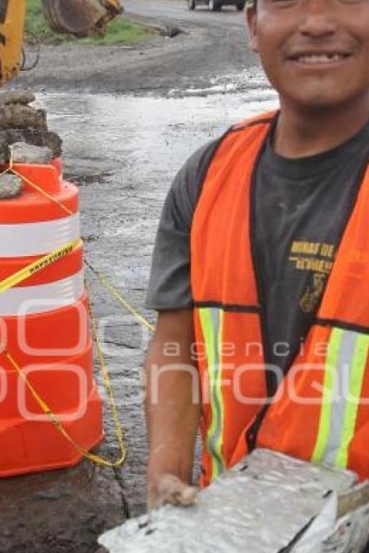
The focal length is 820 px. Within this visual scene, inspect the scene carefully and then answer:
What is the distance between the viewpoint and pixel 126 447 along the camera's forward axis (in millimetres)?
4140

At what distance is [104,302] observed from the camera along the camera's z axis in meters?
6.20

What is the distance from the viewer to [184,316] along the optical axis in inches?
77.4

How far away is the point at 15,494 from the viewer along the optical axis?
3684 mm

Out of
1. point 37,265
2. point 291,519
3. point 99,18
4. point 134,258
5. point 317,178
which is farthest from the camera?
point 99,18

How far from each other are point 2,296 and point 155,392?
1727 millimetres

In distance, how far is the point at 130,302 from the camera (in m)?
6.19

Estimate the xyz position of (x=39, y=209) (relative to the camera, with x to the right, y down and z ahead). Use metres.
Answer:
(-0.62, -0.28, 3.56)

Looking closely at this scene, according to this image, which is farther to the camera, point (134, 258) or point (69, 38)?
point (69, 38)

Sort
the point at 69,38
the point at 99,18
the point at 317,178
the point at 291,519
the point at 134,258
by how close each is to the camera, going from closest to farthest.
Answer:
the point at 291,519 < the point at 317,178 < the point at 134,258 < the point at 99,18 < the point at 69,38

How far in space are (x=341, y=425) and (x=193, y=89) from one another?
17.2m

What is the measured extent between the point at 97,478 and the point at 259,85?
15485 mm

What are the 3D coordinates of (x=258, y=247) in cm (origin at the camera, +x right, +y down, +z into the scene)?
(15, -6, 171)

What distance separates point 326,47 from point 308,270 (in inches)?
16.7

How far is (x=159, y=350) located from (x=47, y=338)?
1.78m

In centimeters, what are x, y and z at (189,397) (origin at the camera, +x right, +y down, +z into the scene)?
(1, 30, 199)

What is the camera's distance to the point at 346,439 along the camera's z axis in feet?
5.22

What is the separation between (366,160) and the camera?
160 centimetres

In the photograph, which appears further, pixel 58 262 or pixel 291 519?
pixel 58 262

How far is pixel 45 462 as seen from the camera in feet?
12.6

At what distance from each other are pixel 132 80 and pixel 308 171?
18.8 m

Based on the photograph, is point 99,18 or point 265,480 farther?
point 99,18

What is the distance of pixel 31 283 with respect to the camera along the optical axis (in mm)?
3598
